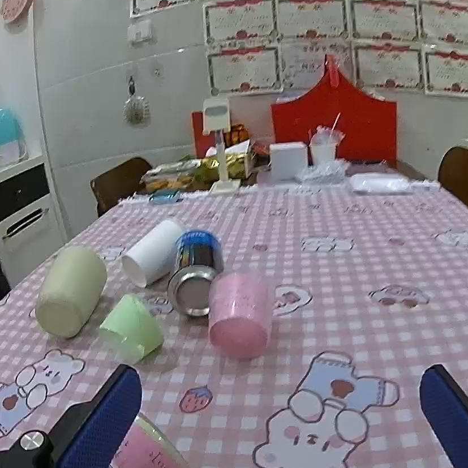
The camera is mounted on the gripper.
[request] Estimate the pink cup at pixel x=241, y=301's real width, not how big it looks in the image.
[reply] 5.7 cm.
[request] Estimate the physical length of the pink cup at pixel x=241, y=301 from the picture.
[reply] 8.2 cm.
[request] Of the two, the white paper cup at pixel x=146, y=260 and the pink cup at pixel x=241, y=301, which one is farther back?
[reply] The white paper cup.
